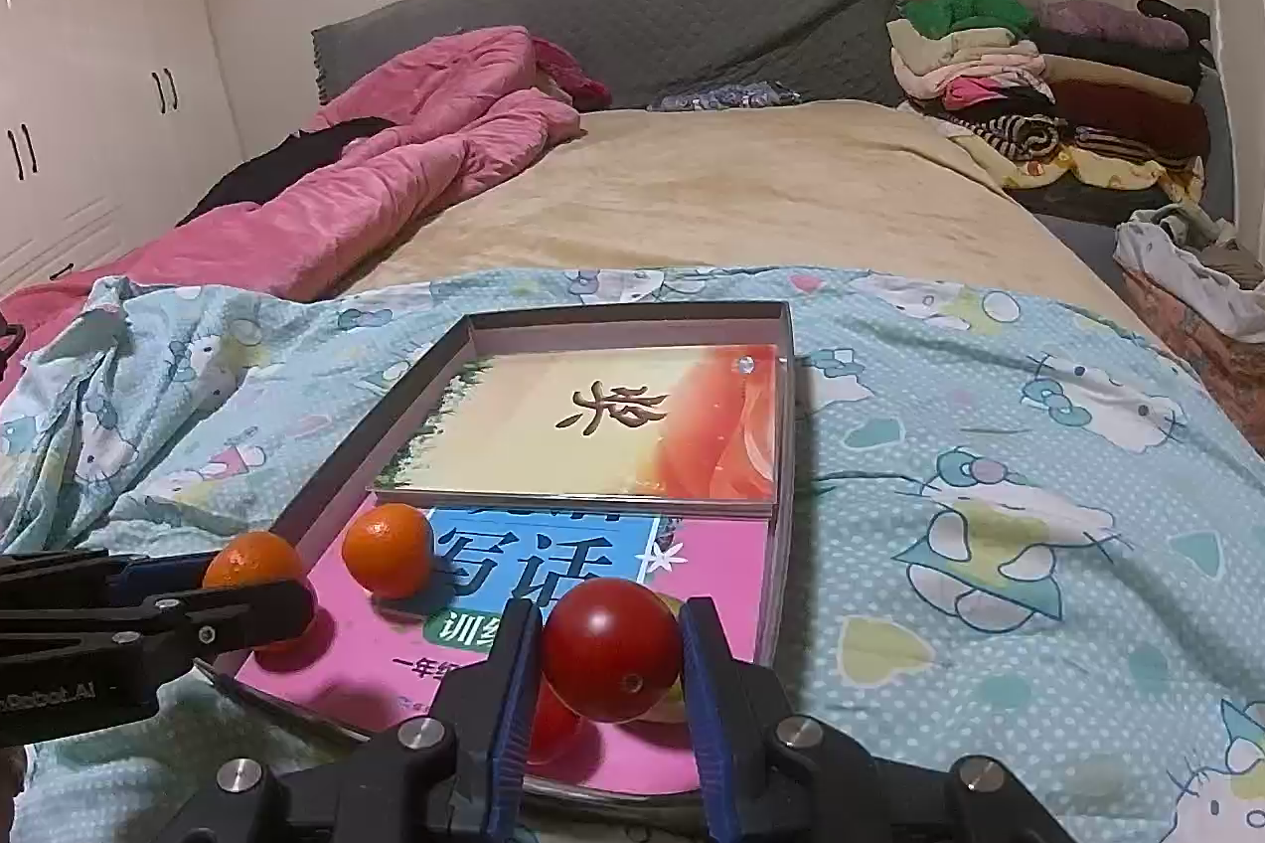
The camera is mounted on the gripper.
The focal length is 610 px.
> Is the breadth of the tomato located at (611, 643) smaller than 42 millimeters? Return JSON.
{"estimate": true}
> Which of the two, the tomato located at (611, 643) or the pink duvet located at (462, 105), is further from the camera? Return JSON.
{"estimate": "pink duvet"}
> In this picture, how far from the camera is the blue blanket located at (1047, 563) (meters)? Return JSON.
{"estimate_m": 0.194}
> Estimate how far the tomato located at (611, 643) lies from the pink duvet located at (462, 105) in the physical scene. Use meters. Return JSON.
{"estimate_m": 1.591}
